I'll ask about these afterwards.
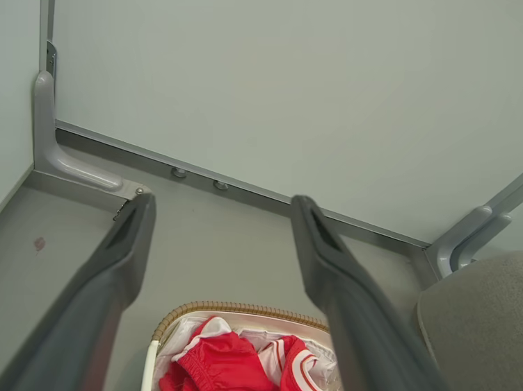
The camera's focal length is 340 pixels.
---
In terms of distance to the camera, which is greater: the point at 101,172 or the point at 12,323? the point at 101,172
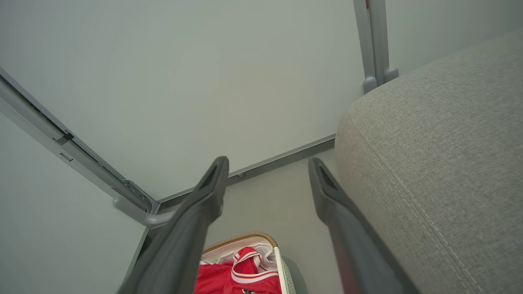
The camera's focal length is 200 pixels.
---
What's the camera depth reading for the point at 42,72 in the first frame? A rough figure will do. 43 cm
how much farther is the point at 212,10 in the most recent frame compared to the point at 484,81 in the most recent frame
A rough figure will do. 25 cm
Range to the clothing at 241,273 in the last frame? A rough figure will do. 41 cm
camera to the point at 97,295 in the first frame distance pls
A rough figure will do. 7 cm
